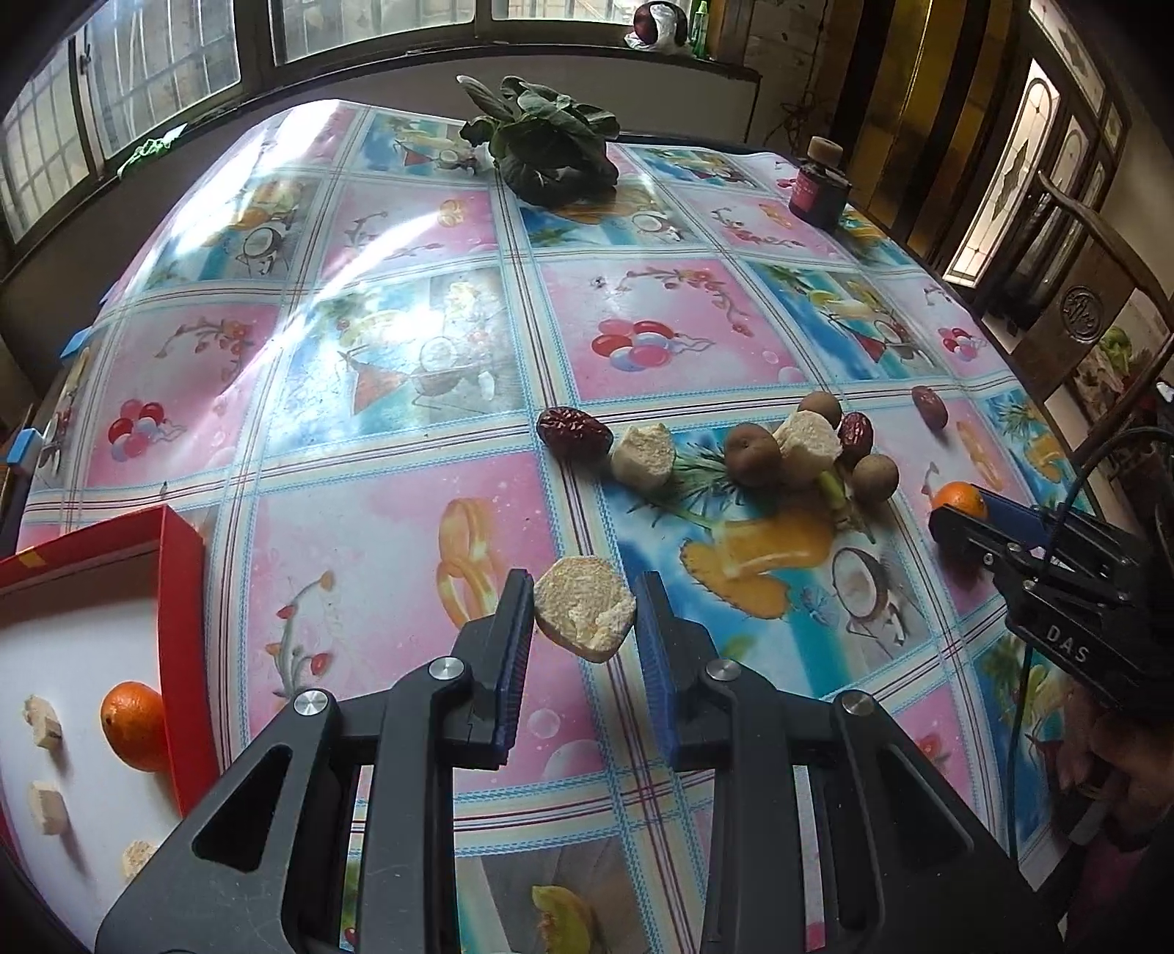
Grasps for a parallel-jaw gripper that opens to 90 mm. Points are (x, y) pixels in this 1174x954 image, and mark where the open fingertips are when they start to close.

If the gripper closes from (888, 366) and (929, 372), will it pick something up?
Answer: No

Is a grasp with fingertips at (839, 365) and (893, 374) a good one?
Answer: No

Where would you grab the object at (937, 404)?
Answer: [[900, 410], [951, 412]]

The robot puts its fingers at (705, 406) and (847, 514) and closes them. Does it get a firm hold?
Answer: Yes

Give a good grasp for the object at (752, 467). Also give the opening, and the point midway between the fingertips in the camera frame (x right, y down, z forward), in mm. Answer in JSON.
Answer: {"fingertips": [[759, 418], [787, 511]], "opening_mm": 49, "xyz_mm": [84, -8, 184]}

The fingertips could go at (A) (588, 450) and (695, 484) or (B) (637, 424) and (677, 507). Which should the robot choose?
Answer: B

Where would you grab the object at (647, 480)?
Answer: [[638, 535], [651, 403]]

